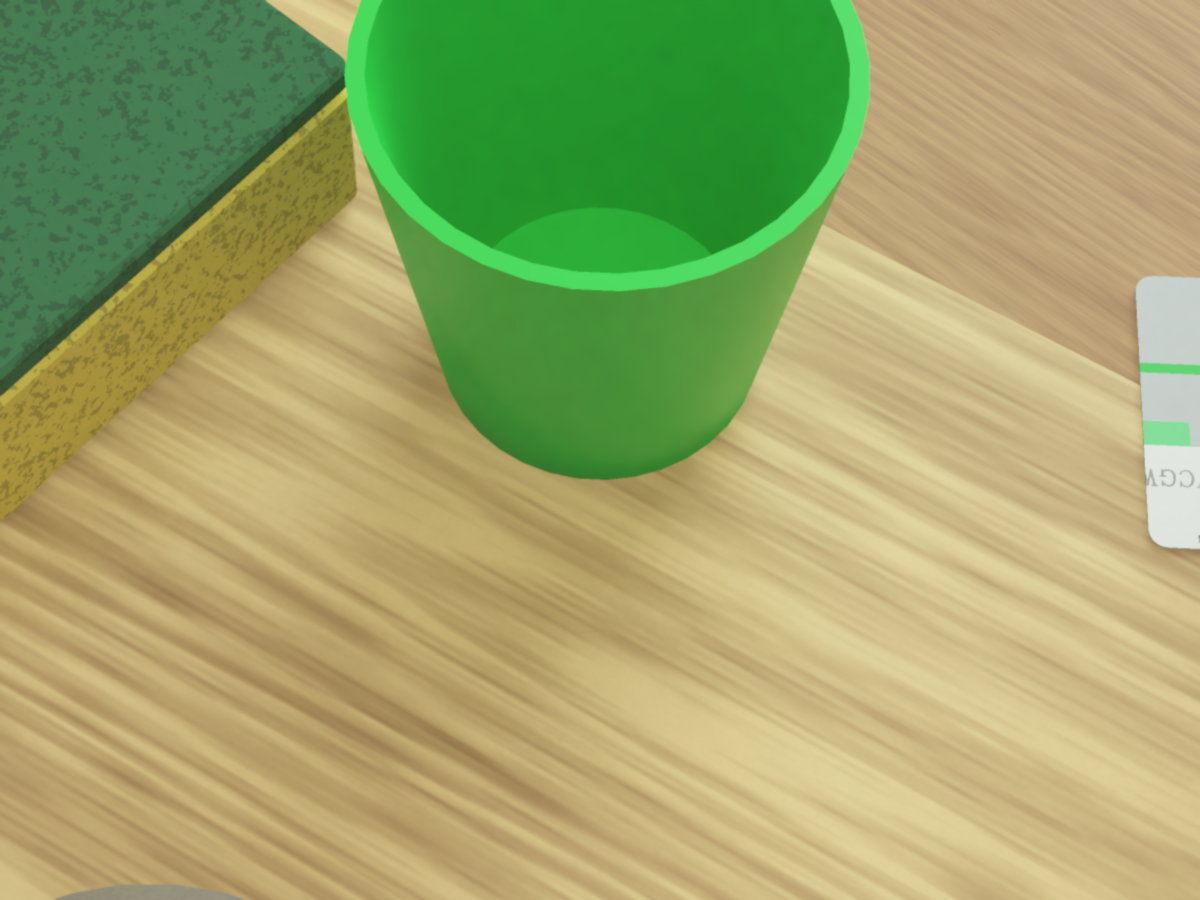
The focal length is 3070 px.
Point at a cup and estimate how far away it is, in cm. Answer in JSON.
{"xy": [605, 190], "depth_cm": 54.0}
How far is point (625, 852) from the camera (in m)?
0.489
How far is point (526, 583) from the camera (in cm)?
51.2
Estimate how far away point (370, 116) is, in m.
0.461
